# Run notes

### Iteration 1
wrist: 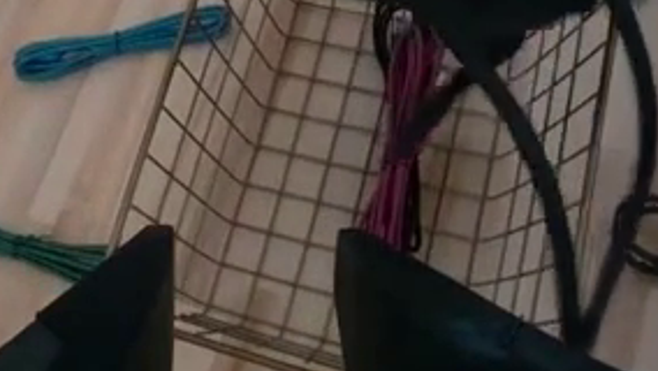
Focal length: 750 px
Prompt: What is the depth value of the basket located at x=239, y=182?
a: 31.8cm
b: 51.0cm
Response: b


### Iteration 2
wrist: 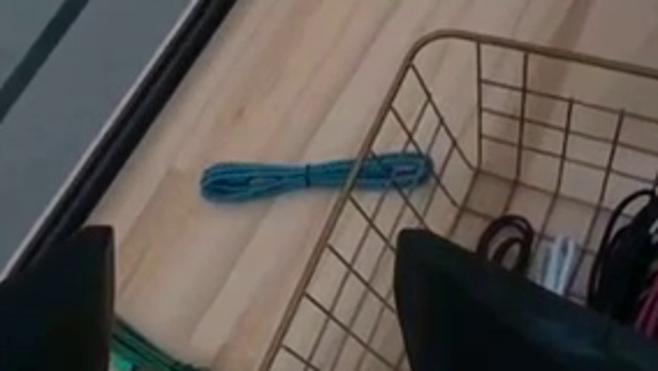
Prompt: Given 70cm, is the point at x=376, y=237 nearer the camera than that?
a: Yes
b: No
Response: a

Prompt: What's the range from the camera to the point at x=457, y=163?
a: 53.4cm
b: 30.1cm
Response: a

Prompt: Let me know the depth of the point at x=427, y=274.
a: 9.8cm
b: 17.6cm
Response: a

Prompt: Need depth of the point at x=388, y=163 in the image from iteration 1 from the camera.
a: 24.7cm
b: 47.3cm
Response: b

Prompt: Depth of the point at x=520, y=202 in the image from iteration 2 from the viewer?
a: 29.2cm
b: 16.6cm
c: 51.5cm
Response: c


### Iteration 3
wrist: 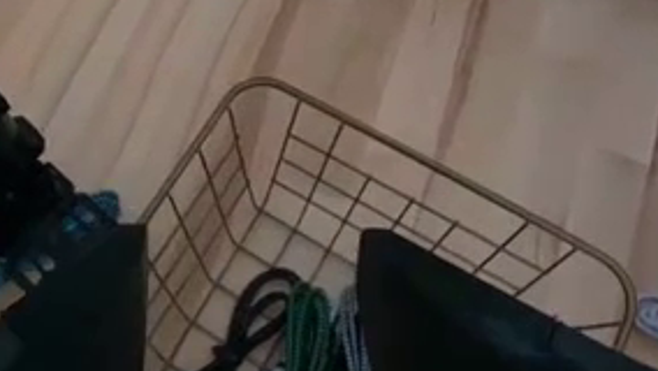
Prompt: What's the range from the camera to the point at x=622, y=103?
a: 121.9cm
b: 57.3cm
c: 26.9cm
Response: b


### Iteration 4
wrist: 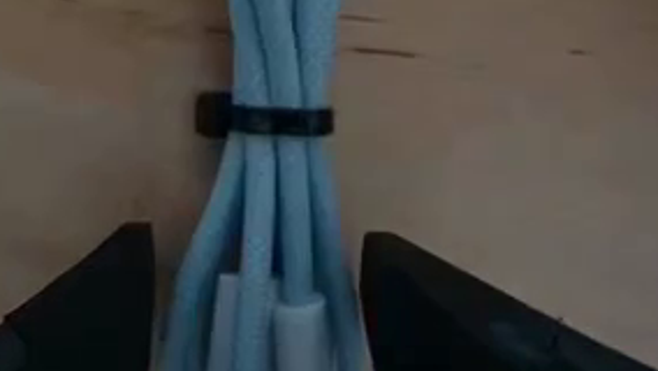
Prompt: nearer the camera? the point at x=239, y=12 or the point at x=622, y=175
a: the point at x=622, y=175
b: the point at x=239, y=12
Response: b

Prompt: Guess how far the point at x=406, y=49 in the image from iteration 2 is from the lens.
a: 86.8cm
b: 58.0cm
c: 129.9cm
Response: b

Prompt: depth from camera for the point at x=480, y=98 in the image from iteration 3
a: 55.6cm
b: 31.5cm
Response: a

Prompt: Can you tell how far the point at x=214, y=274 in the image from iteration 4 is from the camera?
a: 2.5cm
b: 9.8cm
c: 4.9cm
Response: b

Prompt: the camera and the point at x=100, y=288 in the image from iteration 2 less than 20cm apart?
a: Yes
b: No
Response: a

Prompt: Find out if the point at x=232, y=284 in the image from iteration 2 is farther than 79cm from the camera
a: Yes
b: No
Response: b

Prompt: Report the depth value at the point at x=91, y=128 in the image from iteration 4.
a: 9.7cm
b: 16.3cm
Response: a

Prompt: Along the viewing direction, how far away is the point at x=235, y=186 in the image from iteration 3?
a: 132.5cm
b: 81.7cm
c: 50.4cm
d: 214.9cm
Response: c

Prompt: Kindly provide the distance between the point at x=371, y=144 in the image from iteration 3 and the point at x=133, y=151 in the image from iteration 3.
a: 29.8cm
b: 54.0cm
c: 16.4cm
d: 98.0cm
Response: c

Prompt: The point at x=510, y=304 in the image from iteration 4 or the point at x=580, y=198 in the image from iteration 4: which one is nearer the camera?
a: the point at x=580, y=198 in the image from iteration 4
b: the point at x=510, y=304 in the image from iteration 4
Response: b

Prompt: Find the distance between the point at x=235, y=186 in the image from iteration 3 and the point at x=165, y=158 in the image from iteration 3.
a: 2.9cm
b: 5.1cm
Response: b

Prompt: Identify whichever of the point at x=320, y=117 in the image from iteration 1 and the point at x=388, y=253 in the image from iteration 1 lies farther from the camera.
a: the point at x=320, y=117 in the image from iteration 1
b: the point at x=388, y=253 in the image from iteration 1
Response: a

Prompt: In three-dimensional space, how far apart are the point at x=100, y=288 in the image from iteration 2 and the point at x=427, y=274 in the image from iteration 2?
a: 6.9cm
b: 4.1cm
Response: b

